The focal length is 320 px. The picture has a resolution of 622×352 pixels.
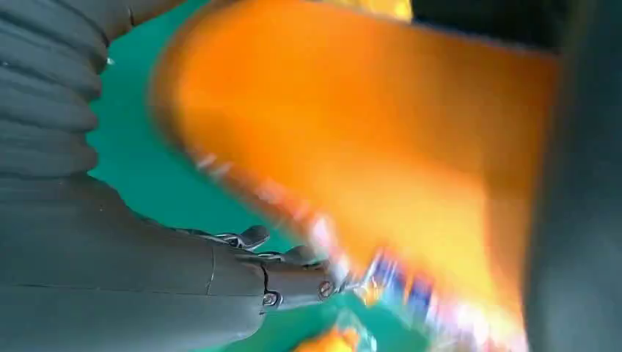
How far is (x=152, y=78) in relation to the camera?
0.689 ft

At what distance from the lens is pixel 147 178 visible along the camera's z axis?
0.781 ft

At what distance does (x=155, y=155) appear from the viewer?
0.234 m

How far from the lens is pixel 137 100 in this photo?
21.2 centimetres

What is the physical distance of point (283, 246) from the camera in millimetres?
341

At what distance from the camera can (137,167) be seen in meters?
0.231

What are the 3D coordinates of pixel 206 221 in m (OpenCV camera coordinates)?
(-0.093, 0.038, 0.281)

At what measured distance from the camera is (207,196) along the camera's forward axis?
271mm

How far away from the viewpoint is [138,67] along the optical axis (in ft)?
0.669

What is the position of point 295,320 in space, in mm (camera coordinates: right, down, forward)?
(-21, 184, 409)

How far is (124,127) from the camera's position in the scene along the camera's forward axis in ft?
0.705
